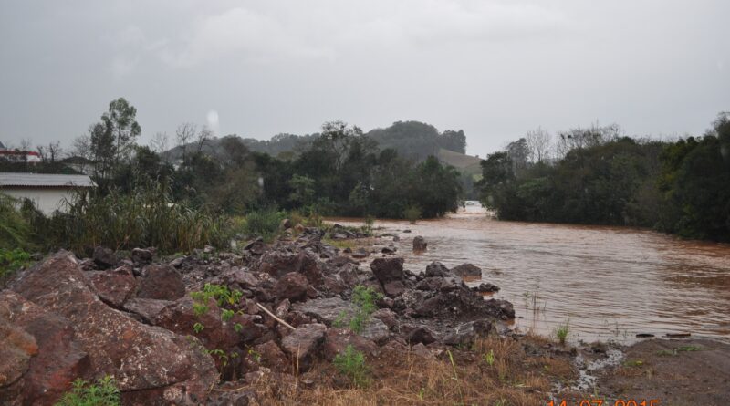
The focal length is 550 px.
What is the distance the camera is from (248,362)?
4836 millimetres

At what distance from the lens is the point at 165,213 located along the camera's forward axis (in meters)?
12.9

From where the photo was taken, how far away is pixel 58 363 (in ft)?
12.3

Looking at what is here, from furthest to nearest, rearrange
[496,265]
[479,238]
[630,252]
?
[479,238] > [630,252] > [496,265]

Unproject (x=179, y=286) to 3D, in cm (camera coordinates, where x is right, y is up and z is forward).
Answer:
(-212, -96, 625)

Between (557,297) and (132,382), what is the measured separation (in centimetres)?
827

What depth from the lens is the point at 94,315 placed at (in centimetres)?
428

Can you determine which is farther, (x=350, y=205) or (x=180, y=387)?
(x=350, y=205)

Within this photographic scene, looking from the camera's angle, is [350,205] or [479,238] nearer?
[479,238]

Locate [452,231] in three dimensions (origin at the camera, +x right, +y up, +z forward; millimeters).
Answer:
(4889, -1587, 30688)

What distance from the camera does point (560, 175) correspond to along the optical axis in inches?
1628

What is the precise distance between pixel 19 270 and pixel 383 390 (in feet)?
17.8

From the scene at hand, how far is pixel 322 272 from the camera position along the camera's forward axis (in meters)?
9.52

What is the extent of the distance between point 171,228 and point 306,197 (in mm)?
32918

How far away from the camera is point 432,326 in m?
7.32

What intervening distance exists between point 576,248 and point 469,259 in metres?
6.13

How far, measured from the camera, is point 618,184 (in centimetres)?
3747

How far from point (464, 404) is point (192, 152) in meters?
39.9

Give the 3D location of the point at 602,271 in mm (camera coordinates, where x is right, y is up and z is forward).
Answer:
(6193, -1783, 14250)

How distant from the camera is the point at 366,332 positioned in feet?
19.2

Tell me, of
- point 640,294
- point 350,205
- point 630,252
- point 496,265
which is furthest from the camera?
point 350,205

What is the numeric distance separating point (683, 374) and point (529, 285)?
622 cm

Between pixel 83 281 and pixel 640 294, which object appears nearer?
pixel 83 281
